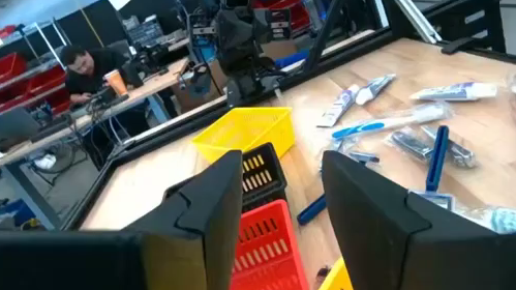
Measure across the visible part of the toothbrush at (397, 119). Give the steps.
True span: about 15.0 cm
Endpoints: (332, 135), (448, 107)
Span in the image = sqrt((448 - 332)^2 + (135 - 107)^2) = 119 px
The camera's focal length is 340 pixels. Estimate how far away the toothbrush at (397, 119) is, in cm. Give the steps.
Depth = focal length * true span / span in the image = 340 * 15.0 / 119 = 42.9 cm
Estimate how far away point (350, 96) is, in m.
0.56
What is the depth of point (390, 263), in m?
0.07
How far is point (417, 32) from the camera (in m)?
0.71
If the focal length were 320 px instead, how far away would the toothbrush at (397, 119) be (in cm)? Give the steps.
Depth = focal length * true span / span in the image = 320 * 15.0 / 119 = 40.3 cm
